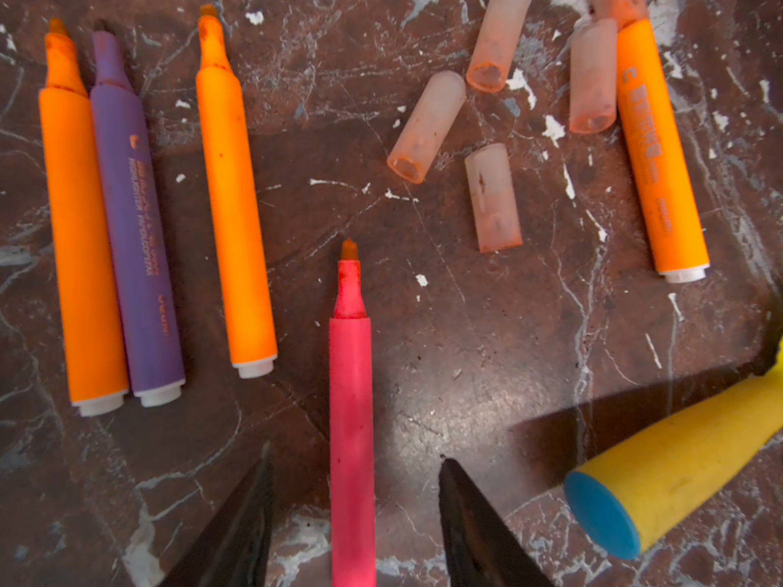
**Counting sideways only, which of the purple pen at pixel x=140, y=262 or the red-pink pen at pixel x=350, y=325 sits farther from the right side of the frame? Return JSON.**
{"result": "the purple pen"}

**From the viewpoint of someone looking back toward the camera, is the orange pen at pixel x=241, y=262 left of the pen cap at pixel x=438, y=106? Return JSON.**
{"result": "no"}

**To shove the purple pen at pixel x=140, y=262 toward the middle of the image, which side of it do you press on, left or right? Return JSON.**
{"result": "left"}

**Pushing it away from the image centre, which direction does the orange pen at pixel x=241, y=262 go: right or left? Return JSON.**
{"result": "left"}

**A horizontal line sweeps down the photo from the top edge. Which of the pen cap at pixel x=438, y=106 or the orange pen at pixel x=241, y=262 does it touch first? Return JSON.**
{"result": "the pen cap"}

